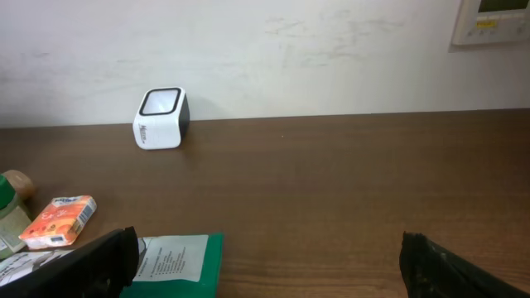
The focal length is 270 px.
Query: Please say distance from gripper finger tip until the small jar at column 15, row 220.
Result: roughly 364 millimeters
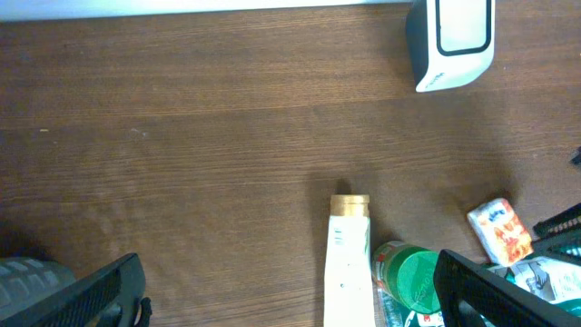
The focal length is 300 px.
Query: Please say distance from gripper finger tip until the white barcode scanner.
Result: roughly 384 millimeters
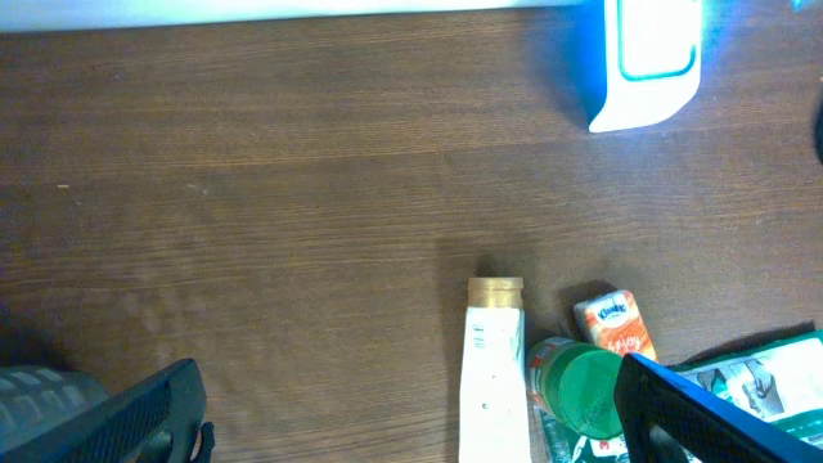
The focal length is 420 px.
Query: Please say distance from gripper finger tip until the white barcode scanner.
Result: roughly 380 millimeters
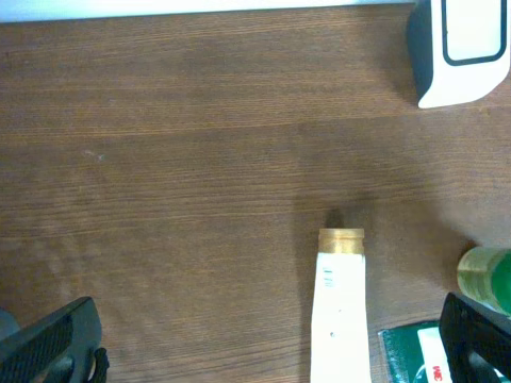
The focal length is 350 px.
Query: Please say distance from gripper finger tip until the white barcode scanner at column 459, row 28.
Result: roughly 386 millimeters
